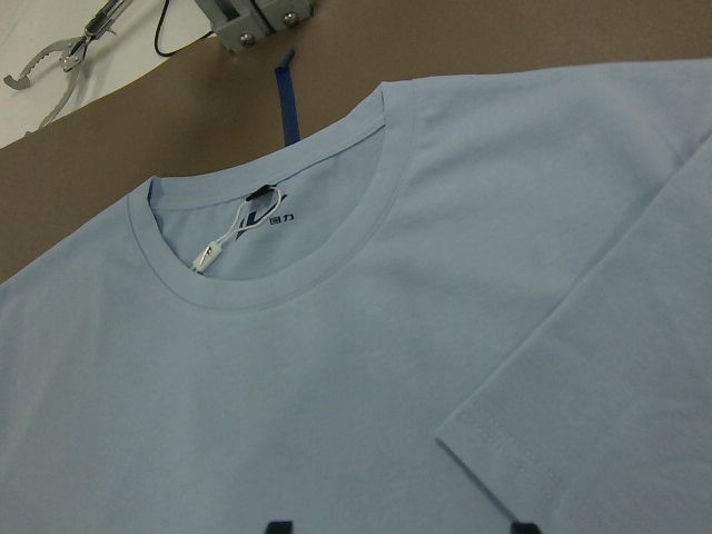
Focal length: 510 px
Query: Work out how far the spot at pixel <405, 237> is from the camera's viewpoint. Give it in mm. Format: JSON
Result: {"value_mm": 253}
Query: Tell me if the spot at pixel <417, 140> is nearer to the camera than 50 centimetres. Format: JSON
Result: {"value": true}
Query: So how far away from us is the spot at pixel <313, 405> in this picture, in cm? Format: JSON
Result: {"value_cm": 23.9}
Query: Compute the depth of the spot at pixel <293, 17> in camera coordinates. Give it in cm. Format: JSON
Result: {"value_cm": 32.9}
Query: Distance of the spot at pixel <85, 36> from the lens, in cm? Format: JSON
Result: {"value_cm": 60.1}
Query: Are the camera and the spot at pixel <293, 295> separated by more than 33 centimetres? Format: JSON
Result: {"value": false}
